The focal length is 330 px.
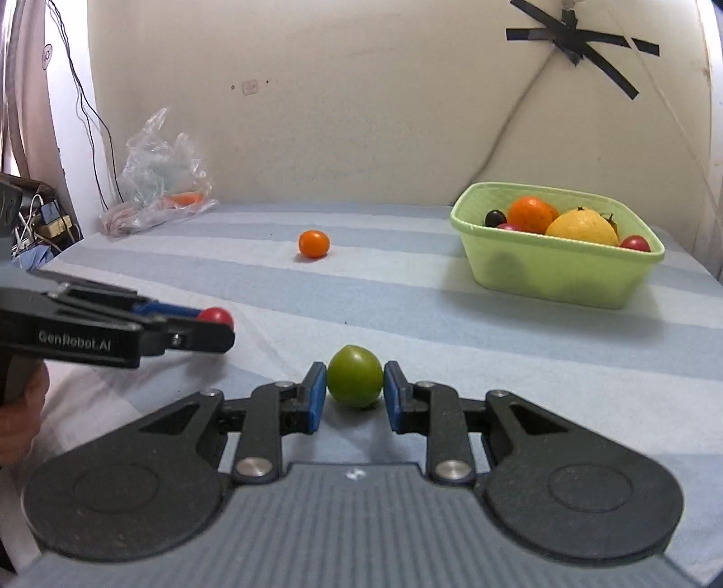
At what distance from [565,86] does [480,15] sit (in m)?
0.150

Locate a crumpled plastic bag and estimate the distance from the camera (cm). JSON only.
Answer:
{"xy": [162, 181], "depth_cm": 59.6}

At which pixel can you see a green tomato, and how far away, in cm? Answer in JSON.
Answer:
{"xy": [354, 382], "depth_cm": 13.7}

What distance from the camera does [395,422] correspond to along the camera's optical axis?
10.2cm

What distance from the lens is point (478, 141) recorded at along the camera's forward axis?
1.374ft

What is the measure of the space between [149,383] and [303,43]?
1.687ft

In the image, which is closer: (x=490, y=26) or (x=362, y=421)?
(x=362, y=421)

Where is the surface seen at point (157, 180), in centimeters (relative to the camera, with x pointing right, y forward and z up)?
(-40.8, 59.6, 23.0)

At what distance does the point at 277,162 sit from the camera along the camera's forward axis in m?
0.560

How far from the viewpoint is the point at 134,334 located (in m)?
0.126

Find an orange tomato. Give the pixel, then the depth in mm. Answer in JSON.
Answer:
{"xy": [314, 244], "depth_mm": 324}

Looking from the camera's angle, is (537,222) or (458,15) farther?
(458,15)

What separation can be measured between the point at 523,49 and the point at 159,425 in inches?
20.32

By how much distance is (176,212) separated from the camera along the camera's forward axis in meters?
0.568

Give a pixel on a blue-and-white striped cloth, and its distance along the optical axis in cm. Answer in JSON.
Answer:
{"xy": [406, 289], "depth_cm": 26.5}

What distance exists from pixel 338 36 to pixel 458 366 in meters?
0.486

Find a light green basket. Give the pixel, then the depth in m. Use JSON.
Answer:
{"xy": [555, 267], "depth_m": 0.202}

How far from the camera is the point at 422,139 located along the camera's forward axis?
0.450m

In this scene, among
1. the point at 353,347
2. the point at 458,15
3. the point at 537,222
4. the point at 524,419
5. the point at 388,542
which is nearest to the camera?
the point at 388,542

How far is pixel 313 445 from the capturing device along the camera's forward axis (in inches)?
5.93

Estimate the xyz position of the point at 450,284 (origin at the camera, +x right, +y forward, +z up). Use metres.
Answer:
(0.079, 0.263, 0.004)

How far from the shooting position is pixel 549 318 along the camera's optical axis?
0.682ft
